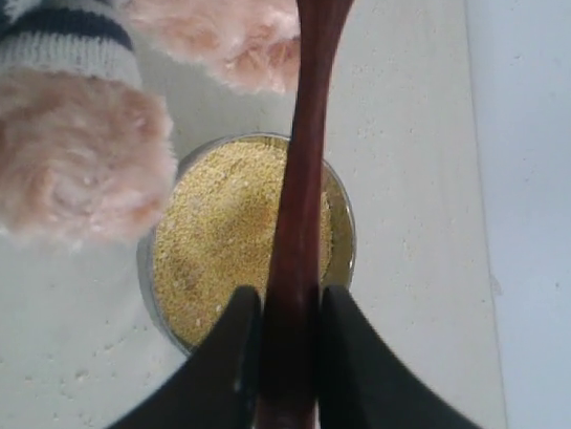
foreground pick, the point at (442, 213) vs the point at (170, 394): the point at (170, 394)
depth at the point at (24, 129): 12.6 cm
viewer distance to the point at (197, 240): 29.5 cm
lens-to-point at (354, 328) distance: 9.7 cm
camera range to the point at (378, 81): 42.6 cm
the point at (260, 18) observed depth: 18.2 cm
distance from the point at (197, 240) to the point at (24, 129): 17.3 cm
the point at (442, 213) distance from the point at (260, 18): 34.2 cm
